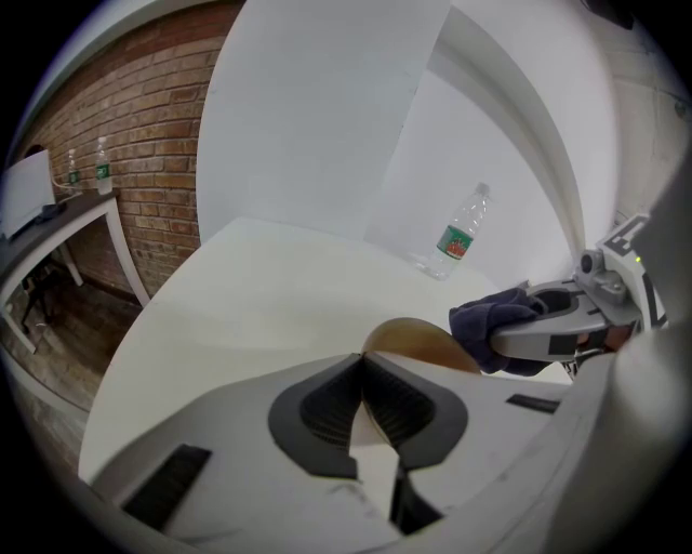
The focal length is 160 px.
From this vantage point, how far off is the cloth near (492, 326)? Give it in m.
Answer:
approx. 0.104 metres
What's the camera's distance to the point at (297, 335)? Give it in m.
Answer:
approx. 0.154 metres
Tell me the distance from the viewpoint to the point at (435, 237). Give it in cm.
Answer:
approx. 46.2 centimetres
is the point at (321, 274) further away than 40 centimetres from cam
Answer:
no
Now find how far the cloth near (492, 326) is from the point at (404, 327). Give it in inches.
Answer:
approx. 3.0 inches
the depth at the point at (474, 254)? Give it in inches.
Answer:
approx. 25.1 inches
